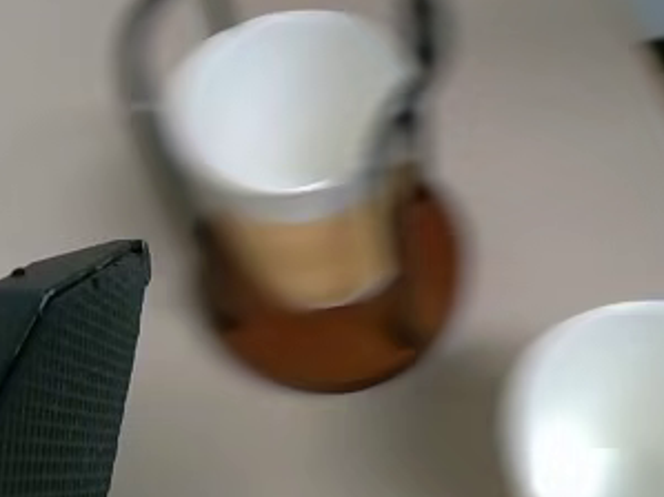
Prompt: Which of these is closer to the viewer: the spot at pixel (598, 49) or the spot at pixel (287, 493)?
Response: The spot at pixel (287, 493).

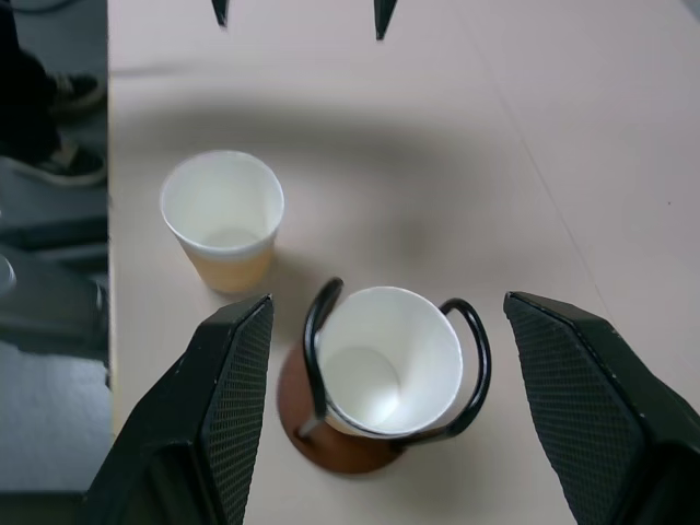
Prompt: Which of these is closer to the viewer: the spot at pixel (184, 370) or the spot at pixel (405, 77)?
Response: The spot at pixel (184, 370).

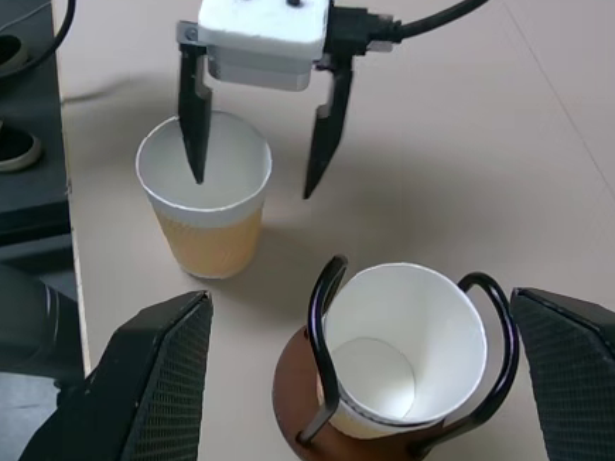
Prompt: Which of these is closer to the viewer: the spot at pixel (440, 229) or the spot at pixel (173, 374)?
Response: The spot at pixel (173, 374).

